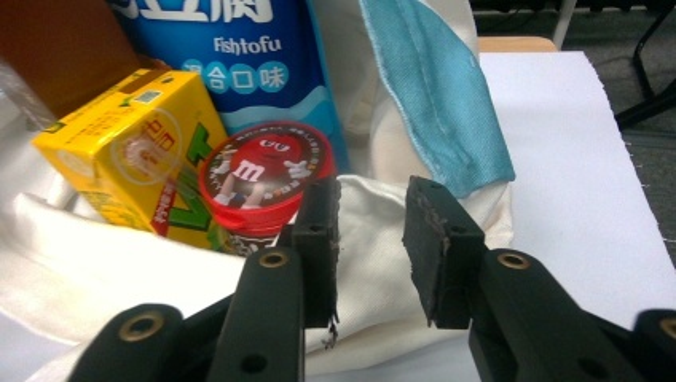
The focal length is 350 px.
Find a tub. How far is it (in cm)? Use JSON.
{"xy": [267, 174], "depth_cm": 15.5}
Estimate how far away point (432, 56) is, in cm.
15.3
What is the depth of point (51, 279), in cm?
17.1
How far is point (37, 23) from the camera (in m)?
0.147
